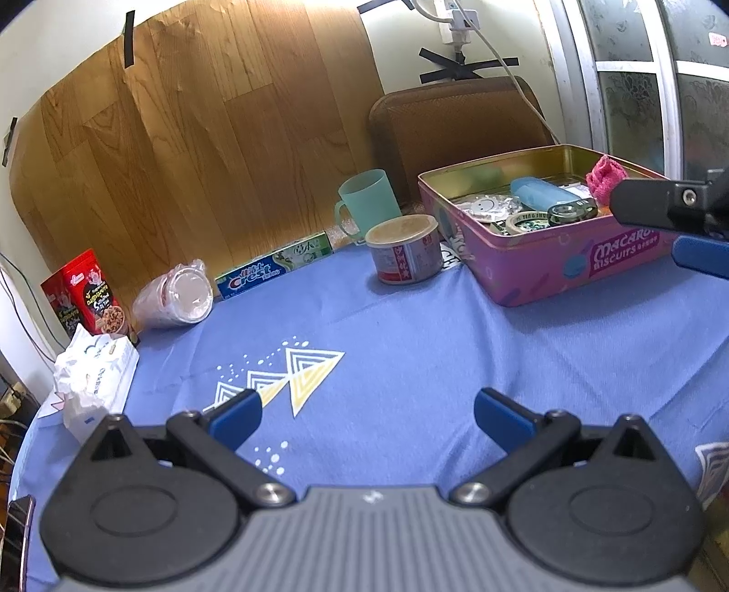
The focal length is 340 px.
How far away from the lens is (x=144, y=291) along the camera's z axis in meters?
0.483

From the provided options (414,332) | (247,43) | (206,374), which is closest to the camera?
(414,332)

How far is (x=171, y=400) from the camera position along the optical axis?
321 millimetres

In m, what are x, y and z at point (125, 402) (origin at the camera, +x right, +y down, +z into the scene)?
(-0.318, 0.117, 0.342)

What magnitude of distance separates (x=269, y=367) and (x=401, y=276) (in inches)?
6.93

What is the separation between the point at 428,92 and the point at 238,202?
1.298ft

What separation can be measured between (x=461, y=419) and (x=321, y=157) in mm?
500

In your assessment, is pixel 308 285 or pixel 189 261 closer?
pixel 308 285

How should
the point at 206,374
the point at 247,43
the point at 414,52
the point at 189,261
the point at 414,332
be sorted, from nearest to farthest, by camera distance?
the point at 414,332 < the point at 206,374 < the point at 247,43 < the point at 414,52 < the point at 189,261

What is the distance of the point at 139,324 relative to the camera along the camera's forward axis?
509 millimetres

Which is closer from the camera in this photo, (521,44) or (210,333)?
(210,333)

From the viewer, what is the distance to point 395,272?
385 mm

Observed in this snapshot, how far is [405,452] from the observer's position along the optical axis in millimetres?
211

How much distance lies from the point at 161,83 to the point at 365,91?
1.205 feet

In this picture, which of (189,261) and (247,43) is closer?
(247,43)

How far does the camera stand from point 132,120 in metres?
0.413

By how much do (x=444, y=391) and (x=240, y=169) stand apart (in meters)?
0.502

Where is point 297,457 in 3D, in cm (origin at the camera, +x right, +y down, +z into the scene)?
(-5.5, 10.6, 22.9)

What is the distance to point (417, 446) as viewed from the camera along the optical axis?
0.212 m

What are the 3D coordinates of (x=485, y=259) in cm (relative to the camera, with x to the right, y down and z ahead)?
(10.6, -4.9, 30.5)

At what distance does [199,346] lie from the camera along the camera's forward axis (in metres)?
0.410

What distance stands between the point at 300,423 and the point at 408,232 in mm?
236

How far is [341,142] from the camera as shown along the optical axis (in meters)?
0.543
